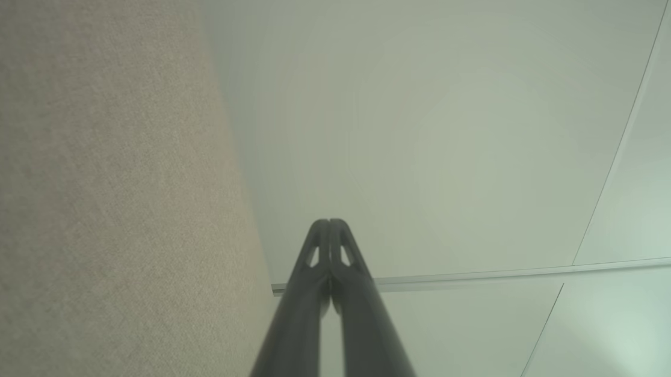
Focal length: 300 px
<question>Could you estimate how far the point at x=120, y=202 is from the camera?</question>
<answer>0.180 m from the camera.</answer>
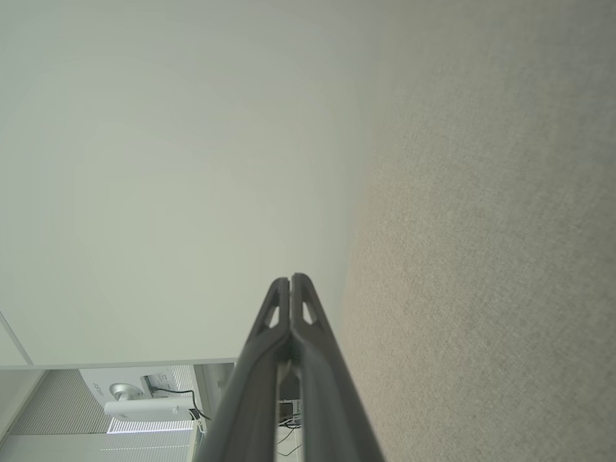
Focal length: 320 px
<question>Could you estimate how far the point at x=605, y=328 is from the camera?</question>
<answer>0.117 m from the camera.</answer>
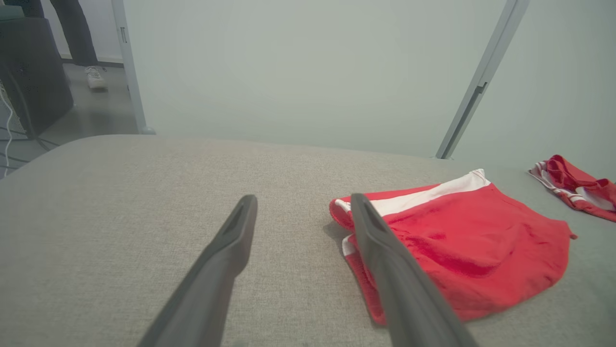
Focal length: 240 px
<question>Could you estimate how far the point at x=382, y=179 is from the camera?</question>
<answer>0.370 m from the camera.</answer>
